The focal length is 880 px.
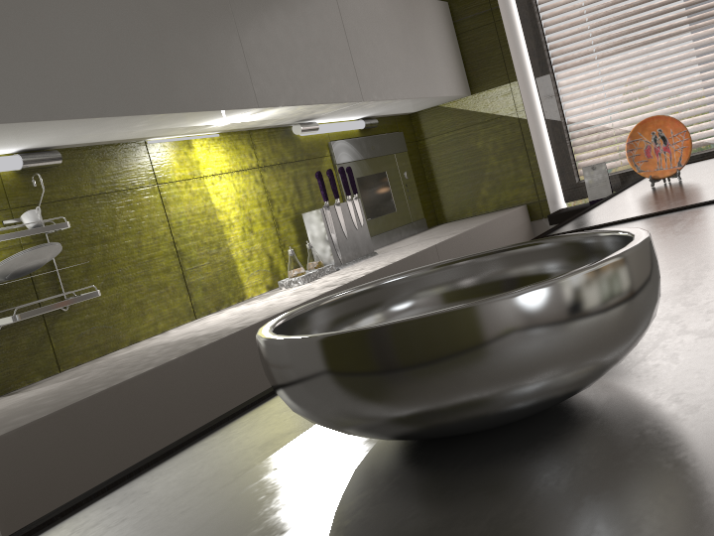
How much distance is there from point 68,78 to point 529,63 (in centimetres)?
265

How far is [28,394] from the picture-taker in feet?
6.40

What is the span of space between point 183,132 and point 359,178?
1100 millimetres

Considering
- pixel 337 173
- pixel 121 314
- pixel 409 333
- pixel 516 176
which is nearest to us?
pixel 409 333

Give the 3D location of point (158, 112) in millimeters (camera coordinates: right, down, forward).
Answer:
(-482, -378, 2174)

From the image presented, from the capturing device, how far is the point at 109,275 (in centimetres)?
239

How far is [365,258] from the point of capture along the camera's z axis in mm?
3242

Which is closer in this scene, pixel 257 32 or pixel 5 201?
pixel 5 201

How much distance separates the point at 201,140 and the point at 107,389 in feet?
4.23

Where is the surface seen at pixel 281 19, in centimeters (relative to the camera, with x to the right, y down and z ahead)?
(-23, -77, 273)

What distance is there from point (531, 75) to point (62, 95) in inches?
105

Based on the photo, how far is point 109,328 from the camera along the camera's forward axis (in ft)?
7.75

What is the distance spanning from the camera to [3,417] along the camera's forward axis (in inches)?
67.1

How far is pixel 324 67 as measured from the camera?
2904 mm

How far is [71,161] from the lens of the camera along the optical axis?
2359mm

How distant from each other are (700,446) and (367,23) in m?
2.93

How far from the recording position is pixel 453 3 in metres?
3.97

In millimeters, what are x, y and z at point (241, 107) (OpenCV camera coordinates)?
(-320, -445, 2469)

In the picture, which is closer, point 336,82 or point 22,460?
point 22,460

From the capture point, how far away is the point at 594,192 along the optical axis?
383cm

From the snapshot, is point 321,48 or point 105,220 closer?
point 105,220

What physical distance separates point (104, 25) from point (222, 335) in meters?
0.77

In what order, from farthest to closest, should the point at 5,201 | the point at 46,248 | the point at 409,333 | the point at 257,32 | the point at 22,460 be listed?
the point at 257,32 > the point at 5,201 > the point at 46,248 > the point at 22,460 > the point at 409,333
